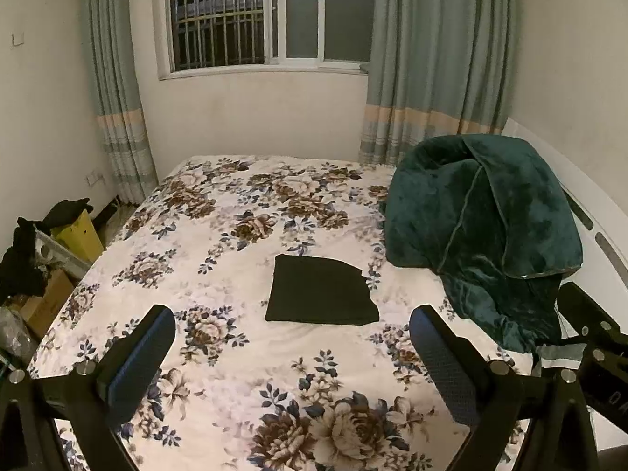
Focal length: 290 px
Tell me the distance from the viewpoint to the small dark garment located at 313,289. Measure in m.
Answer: 0.856
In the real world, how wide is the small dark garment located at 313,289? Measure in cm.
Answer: 30.0
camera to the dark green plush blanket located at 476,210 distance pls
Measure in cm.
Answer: 82.5
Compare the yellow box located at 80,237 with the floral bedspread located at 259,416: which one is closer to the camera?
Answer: floral bedspread
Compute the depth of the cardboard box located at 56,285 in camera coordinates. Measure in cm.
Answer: 120.0
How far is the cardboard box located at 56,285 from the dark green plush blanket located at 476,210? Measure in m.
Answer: 2.021
